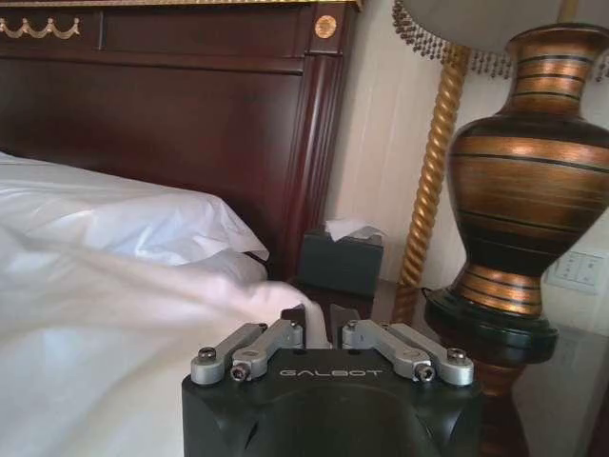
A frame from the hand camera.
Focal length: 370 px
In the comparison between the lamp at [519, 190] and the spot at [311, 107], the closer to the camera is the lamp at [519, 190].
Relative to the camera, the spot at [65, 186] sits at a depth of 25 inches.
Looking through the camera, the spot at [534, 154] is about 16 inches away.
The spot at [605, 310] is at a depth of 26 inches.
In the comparison between the spot at [167, 59] and the spot at [68, 125], the closer to the camera is the spot at [167, 59].
From the viewpoint of this photo, the spot at [231, 71] is 33 inches away.
In the real scene, the spot at [68, 125] and the spot at [534, 154] are separated by 46 inches, point to point.
From the spot at [311, 107] to the lamp at [519, 190] it is 18 inches.
